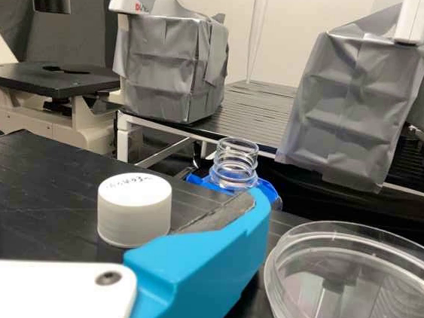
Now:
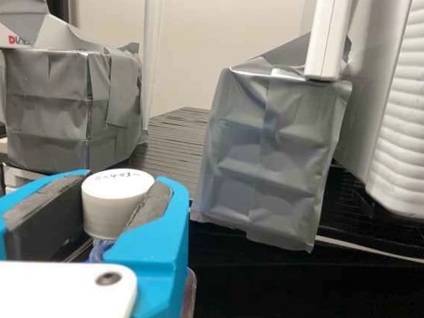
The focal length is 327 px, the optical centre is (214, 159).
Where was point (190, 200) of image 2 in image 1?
[273, 147]
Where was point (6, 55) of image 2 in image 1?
[130, 20]
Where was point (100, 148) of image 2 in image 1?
[197, 102]
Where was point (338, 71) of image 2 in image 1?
[423, 37]
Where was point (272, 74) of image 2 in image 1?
[364, 37]
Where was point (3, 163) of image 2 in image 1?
[118, 110]
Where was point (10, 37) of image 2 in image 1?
[136, 4]
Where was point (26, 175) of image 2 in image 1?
[136, 120]
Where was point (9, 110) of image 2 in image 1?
[129, 66]
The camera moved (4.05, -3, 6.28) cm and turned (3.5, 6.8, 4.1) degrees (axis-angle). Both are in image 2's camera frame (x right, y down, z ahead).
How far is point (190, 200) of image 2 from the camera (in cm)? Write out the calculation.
Match in image 1: (273, 147)
Lens distortion: small
Corrected for the turn = (273, 147) rotated by (-3.5, -6.8, -4.1) degrees = (233, 164)
Parallax in x = 233 − 190 = 43 px
Pixels from centre = 233 − 214 = 19 px
Depth = (focal length × move right − pixels from centre × move ahead) ÷ parallax = (327 × 4.05 − 19 × 6.28) ÷ 43 = (1324.35 − 119.32) ÷ 43 = 1205.03 ÷ 43 = 28.0 cm
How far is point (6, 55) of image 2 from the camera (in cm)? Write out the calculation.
Match in image 1: (130, 20)
Lens distortion: small
Corrected for the turn = (130, 20) rotated by (-3.5, -6.8, -4.1) degrees = (80, 46)
Parallax in x = 80 − 6 = 74 px
Pixels from centre = 80 − 214 = -134 px
Depth = (focal length × move right − pixels from centre × move ahead) ÷ parallax = (327 × 4.05 − (-134) × 6.28) ÷ 74 = (1324.35 − (-841.52)) ÷ 74 = 2165.87 ÷ 74 = 29.3 cm
